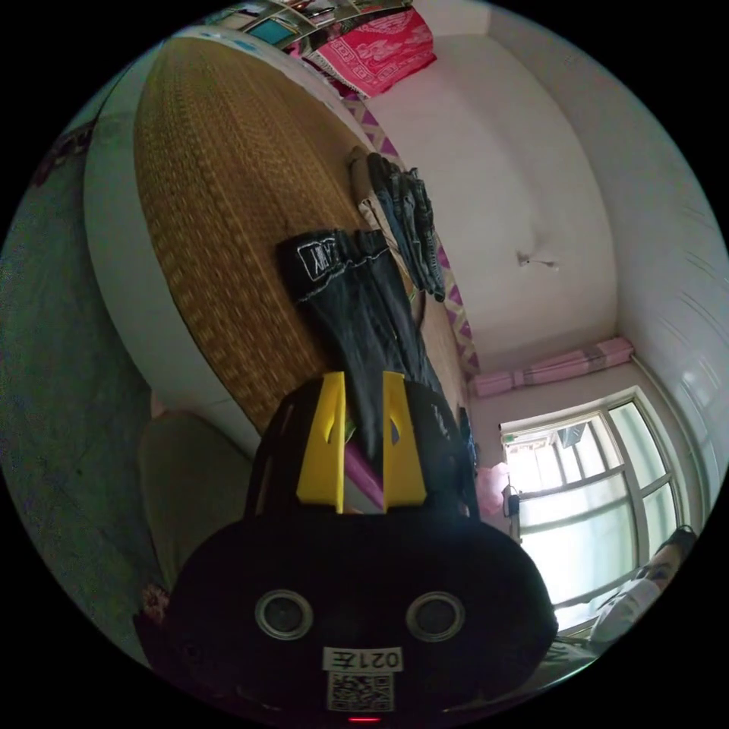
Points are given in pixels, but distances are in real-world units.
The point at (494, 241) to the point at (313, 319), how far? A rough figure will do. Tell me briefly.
It's about 2.2 meters.
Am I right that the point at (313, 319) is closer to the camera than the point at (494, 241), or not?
Yes.
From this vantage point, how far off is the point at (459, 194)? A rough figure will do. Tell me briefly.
Estimated at 1.5 meters.
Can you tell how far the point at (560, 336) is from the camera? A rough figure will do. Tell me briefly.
Approximately 1.8 meters.
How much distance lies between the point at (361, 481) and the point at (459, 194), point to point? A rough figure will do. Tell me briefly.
Straight line: 2.3 meters.
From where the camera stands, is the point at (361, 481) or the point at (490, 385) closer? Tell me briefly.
The point at (361, 481) is the nearer one.
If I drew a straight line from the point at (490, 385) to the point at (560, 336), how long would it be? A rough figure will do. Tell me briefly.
The distance is about 1.1 meters.
